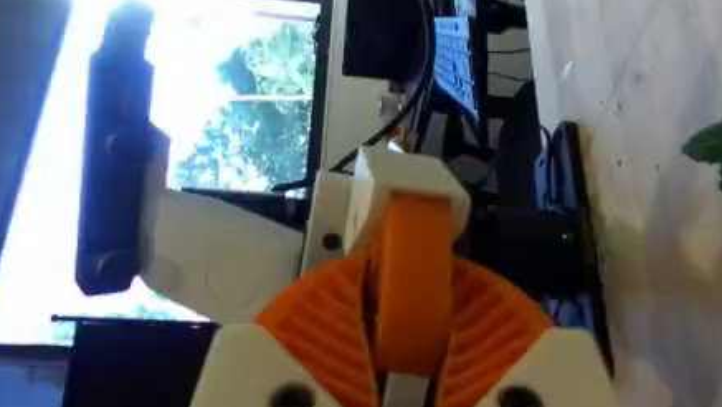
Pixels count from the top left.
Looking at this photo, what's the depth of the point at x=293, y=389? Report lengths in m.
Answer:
0.111m
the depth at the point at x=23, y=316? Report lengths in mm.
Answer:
1767mm
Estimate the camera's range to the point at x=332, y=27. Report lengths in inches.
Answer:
82.4in
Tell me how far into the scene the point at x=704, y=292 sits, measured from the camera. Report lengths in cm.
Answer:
27.7cm
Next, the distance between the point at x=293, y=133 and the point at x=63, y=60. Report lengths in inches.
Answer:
30.6in
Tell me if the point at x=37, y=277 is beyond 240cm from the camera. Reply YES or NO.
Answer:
NO
